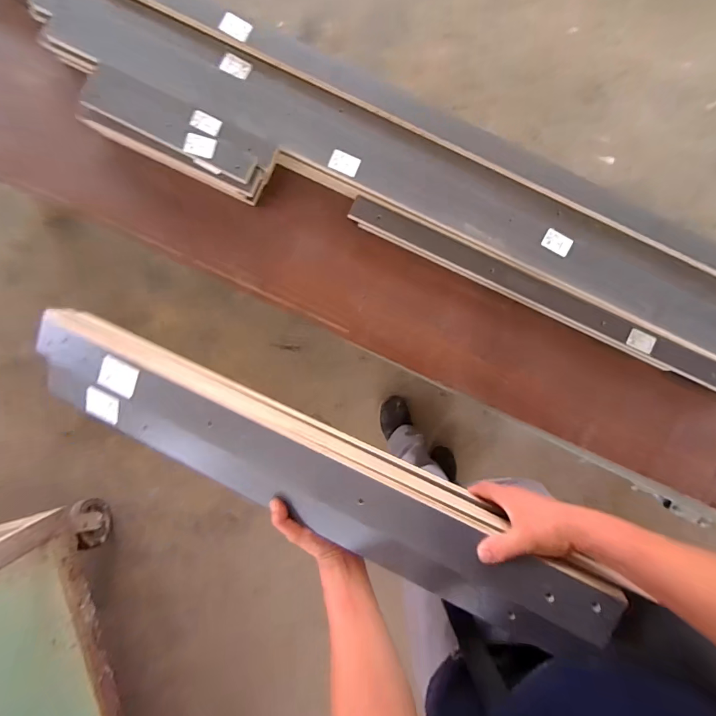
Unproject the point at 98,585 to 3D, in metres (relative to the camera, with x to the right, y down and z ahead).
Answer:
(-0.913, 0.801, 1.340)

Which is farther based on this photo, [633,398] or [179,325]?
[179,325]

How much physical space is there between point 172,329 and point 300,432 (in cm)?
90.8

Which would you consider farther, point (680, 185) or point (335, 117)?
point (680, 185)

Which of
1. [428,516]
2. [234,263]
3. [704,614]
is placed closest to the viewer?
[704,614]

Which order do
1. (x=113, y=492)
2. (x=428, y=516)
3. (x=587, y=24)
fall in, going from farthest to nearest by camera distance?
(x=113, y=492), (x=587, y=24), (x=428, y=516)

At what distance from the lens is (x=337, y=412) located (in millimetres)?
1235

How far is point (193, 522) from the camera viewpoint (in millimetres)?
1293

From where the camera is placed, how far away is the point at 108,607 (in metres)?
1.348

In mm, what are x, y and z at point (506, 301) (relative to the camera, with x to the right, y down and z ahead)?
(338, -129, 870)

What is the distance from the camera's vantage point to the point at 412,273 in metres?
0.896

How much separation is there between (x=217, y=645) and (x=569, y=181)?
70.58 inches

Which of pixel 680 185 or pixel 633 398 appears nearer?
pixel 633 398

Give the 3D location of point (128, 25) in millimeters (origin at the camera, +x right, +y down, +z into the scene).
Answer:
(-484, -704, 813)

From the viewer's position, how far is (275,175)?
2.910 feet

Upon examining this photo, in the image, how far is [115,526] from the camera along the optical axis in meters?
1.343

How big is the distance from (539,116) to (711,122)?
492 millimetres

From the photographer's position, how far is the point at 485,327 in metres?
0.896

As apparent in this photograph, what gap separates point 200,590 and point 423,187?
147.1cm

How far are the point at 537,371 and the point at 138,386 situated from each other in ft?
2.635

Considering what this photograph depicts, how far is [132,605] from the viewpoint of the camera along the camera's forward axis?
1.348 metres

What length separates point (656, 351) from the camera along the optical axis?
2.783 feet

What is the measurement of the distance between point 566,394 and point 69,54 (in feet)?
4.364
